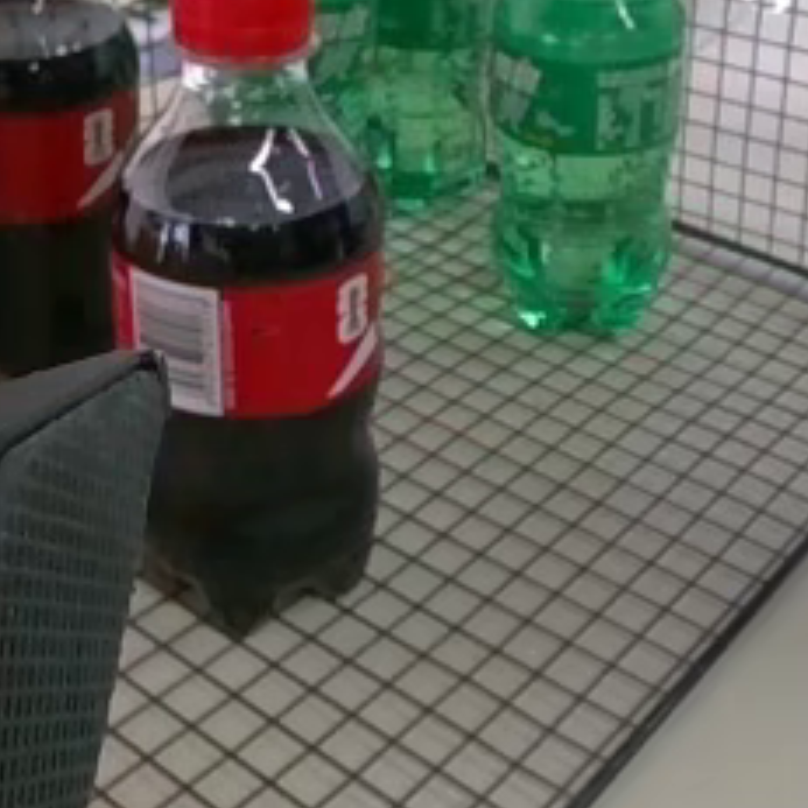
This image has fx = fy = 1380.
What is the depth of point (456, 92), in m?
0.486
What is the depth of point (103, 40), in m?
0.351
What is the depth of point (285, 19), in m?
0.280
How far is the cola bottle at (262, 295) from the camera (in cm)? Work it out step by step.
Physical span ≈ 5.5 cm
Edges: (117, 295), (379, 295)
Span in pixels = 379 − 117 = 262 px
Depth = focal length × physical span ÷ span in pixels = 1380 × 5.5 ÷ 262 = 29.0 cm
